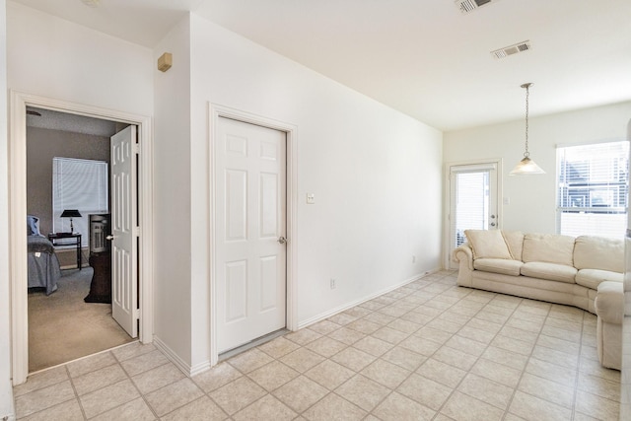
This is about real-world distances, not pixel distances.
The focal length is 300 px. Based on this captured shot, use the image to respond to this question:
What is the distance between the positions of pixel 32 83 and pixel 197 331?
2195mm

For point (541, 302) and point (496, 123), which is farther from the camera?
point (496, 123)

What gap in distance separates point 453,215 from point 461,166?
3.15 ft

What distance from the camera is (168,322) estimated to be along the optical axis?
259 cm

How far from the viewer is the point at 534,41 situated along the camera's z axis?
106 inches

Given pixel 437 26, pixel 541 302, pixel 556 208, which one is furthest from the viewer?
pixel 556 208

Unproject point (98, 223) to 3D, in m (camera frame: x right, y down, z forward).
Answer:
(-2.90, 0.17, 4.01)

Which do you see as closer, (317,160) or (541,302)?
(317,160)

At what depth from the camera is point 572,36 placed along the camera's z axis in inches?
102

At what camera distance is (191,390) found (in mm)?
2098

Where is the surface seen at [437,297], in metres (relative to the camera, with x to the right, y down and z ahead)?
(1.70, 1.21, 4.20)

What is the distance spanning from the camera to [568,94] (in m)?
3.92

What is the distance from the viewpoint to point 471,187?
5.65 m

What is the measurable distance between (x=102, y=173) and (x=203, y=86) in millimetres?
5567

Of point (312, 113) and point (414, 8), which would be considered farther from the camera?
point (312, 113)

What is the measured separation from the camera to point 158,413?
1.87 metres

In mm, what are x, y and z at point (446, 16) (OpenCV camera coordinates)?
(1003, -1492, 2311)

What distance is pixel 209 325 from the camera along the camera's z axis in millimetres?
2395

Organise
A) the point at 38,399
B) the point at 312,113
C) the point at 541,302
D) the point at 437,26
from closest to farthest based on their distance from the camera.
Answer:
1. the point at 38,399
2. the point at 437,26
3. the point at 312,113
4. the point at 541,302

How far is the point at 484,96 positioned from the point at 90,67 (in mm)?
4395

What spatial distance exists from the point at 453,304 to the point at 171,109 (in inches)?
154

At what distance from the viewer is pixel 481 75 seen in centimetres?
339

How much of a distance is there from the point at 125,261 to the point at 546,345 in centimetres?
407
